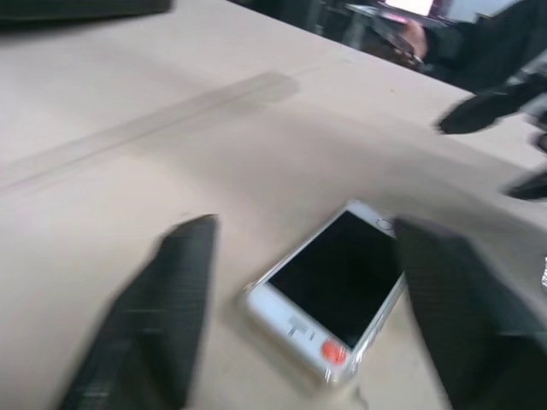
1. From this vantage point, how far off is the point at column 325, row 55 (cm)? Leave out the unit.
52.8
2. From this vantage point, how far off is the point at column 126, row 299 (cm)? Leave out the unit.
6.6
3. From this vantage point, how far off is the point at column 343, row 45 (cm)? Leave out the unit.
66.1
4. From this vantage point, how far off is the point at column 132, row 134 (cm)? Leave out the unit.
24.2
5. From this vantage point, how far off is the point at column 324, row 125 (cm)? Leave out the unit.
32.7
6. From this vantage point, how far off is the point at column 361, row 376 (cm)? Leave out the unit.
14.4
